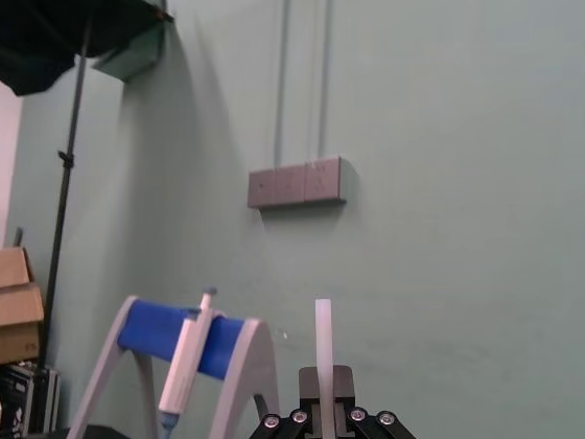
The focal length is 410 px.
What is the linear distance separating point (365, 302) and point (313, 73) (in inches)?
21.03

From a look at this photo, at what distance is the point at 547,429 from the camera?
562mm

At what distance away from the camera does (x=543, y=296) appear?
593mm

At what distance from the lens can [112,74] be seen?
5.142 ft

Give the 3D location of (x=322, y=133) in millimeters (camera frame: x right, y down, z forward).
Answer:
(66, -190, 916)

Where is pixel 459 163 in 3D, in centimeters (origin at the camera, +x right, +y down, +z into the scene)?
(28.8, -9.6, 70.7)

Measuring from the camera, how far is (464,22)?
742 mm

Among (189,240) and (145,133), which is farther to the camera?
(145,133)

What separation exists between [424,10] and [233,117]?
1.791ft

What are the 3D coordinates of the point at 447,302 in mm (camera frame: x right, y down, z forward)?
(261, 140, 682)

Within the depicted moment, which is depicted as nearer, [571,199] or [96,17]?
[571,199]

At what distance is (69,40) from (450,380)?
1288mm

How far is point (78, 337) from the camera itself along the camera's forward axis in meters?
1.545

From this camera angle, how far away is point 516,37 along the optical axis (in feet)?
2.231

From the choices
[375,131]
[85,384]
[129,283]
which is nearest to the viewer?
[375,131]

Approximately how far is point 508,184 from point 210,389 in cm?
81.6

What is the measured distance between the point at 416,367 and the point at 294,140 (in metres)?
0.557

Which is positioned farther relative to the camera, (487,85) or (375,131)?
(375,131)

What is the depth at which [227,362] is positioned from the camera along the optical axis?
1.507ft

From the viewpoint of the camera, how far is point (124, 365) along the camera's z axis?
132.2 centimetres

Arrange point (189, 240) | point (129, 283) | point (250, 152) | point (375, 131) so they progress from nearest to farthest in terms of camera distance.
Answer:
point (375, 131)
point (250, 152)
point (189, 240)
point (129, 283)

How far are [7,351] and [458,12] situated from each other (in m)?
1.892

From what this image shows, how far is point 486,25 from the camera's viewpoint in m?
0.716
